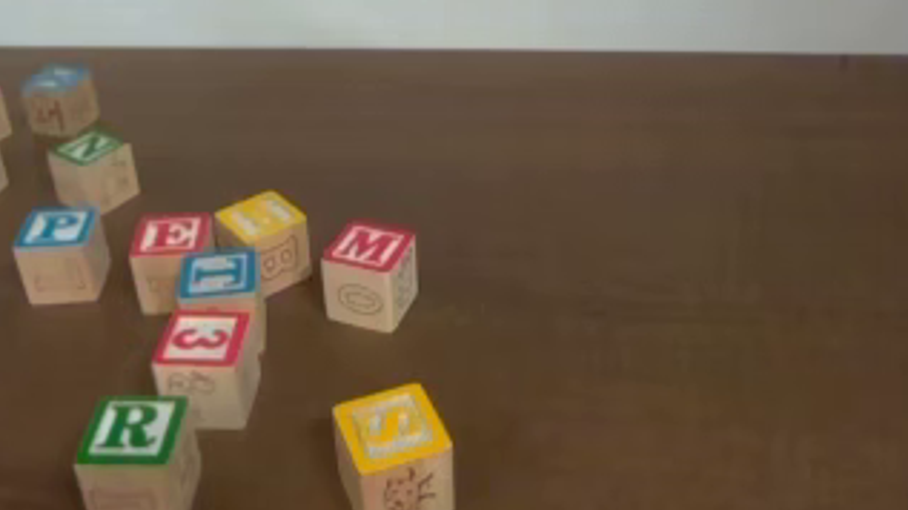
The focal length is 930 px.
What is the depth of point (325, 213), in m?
0.461
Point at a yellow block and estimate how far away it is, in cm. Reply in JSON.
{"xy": [393, 431], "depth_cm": 29.2}
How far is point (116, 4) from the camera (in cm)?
65.2
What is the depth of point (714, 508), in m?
0.297
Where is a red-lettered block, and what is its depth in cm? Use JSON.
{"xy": [370, 259], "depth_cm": 37.4}
